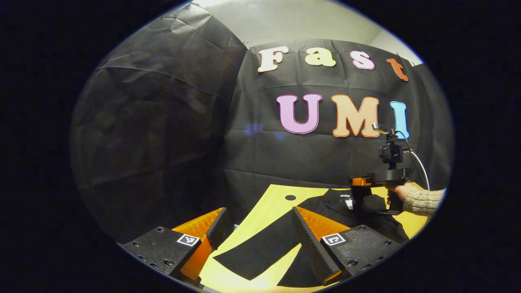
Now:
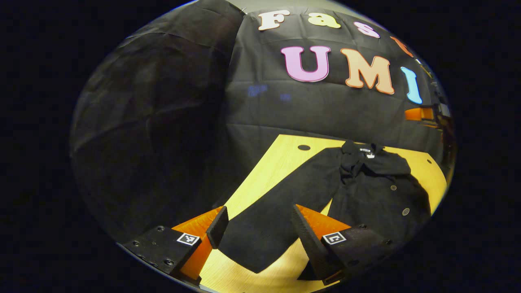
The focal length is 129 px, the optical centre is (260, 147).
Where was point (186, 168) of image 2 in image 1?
[189, 208]
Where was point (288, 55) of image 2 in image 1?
[283, 105]
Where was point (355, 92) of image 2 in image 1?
[342, 141]
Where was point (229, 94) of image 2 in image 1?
[227, 141]
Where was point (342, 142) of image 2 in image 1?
[325, 190]
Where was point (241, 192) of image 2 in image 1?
[237, 232]
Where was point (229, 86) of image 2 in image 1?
[228, 133]
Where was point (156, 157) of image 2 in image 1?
[166, 200]
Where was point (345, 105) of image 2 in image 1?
[331, 154]
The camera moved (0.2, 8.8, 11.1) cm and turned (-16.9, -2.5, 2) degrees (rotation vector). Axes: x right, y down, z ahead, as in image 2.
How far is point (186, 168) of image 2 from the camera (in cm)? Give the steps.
In image 1: (189, 208)
Lens distortion: too large to triangulate
Depth ≈ 48.1 cm
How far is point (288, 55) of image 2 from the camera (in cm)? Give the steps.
In image 1: (283, 105)
Lens distortion: too large to triangulate
Depth ≈ 58.0 cm
